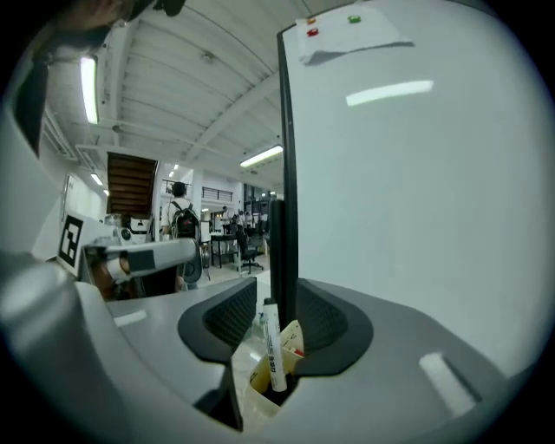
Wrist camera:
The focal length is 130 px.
Q: What depth does the camera see point (360, 277) at?
A: Estimated at 11.6 cm.
Q: What's the camera's distance to point (193, 176)?
A: Roughly 280.0 cm.
Q: At what distance from the camera does point (211, 120) appear?
A: Somewhere near 177.2 cm.
Q: Depth of point (290, 248) from the viewer?
A: About 16.8 cm.
Q: does point (322, 200) sit closer to the lens than point (212, 194) does
A: yes
Q: What is the Euclidean distance between point (212, 194) and point (290, 248)?
A: It comes to 365.5 cm.
Q: Give me the depth of point (373, 210).
A: Its depth is about 11.2 cm.
